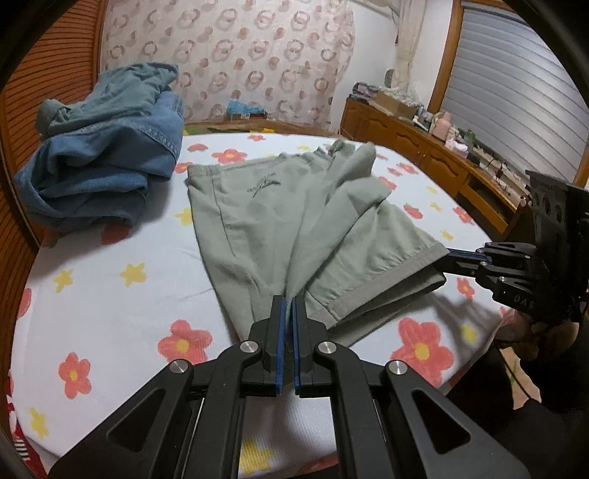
What's the camera's distance to pixel (467, 341) in cm? Digits only. -> 16.0
Depth to pixel (96, 286), please. Measure in cm. Digits only. -> 13.5
How far is pixel (303, 250) from pixel (458, 352) in cm? Digits only. -> 17.3
Need depth of pixel (289, 286) from the camera. Measure in cm. Digits only. -> 15.6
How far is pixel (133, 192) away from pixel (96, 286) in cm? Digits only. -> 9.2
I'd like the distance from the camera to pixel (133, 192). Measure in cm. Digits only. -> 17.3
please estimate depth for pixel (303, 250)
Measure in cm. Digits only. -> 17.4
Can you estimate how far pixel (289, 286) is from pixel (418, 262) in cm? Digits only. -> 10.4
